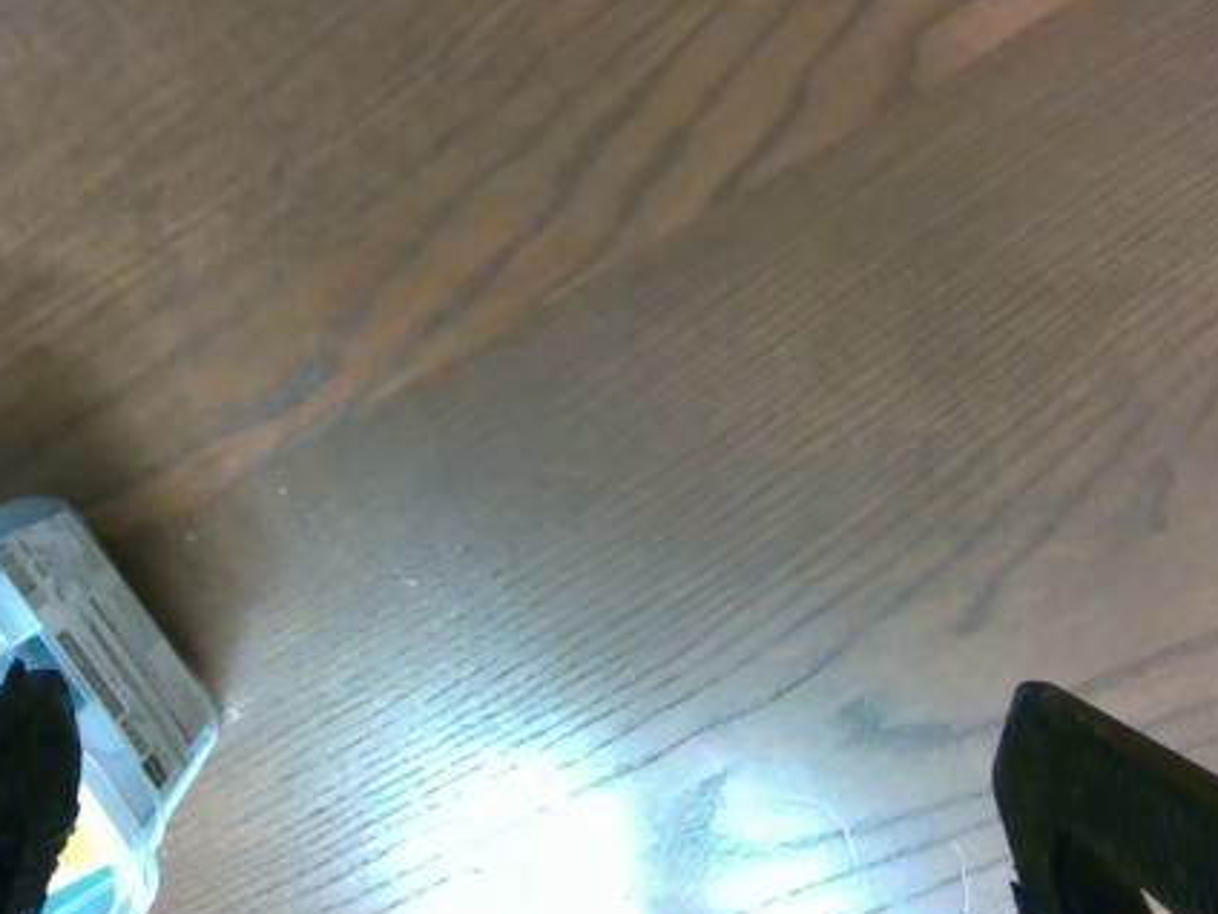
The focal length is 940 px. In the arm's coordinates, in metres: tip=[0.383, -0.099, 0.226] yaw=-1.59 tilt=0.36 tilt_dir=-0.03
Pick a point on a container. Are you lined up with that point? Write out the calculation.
Container: at (15, 559)
Where the gripper would land: (534, 465)
Error right in the picture ~ -0.152 m
Error up in the picture ~ -0.020 m
Picture right, in the arm's axes = (cos(yaw), sin(yaw)) = (cos(-1.59), sin(-1.59)) = (-0.019, -1.000)
Picture up, in the arm's axes = (-sin(yaw), cos(yaw)) = (1.000, -0.019)
Move = error right * picture right + error up * picture up = -0.152 * (-0.019, -1.000) + (-0.020) * (1.000, -0.019) = (-0.017, 0.152) m
Target = tip + move = (0.383, -0.099) + (-0.017, 0.152) = (0.366, 0.053) m
Distance to move = sqrt((-0.017)**2 + 0.152**2) = 0.153 m
Lined up (within 0.02 m)? 0.153 >= 0.02, so no
